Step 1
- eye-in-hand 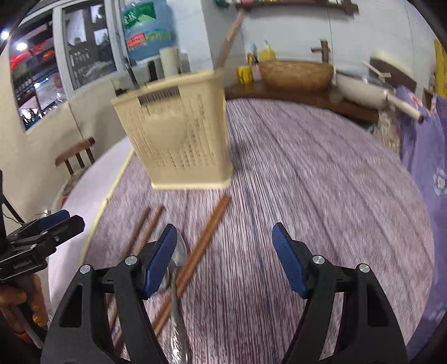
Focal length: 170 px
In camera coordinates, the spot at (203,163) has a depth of 22.4cm.
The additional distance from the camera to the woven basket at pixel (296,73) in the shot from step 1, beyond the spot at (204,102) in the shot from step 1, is 39.1cm.
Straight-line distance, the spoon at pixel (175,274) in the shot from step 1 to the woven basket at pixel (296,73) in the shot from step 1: 75.2cm.
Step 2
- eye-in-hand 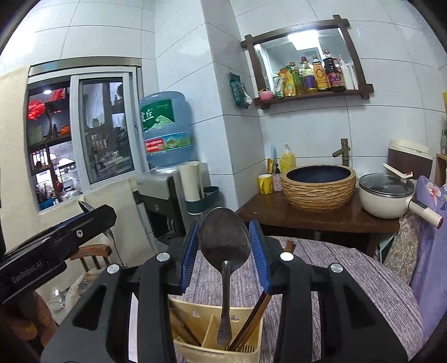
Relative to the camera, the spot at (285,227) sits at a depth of 69.0cm.
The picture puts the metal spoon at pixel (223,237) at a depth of 11.4cm.
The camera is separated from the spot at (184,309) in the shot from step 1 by 12.7cm.
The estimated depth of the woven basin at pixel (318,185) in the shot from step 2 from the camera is 59.2cm.
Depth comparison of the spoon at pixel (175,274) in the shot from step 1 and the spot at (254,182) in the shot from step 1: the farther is the spot at (254,182) in the shot from step 1.
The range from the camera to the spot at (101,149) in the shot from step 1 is 81.2cm.
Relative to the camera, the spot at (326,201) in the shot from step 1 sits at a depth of 19.8cm.
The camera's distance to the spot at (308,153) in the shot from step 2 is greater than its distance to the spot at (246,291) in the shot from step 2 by 60.3cm.
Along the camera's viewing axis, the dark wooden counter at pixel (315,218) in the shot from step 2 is 62.4cm out.
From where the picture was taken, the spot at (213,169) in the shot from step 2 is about 92.0cm away.
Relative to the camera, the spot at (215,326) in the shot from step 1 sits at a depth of 11.2cm.
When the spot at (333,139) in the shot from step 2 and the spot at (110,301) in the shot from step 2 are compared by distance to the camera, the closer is the spot at (110,301) in the shot from step 2.
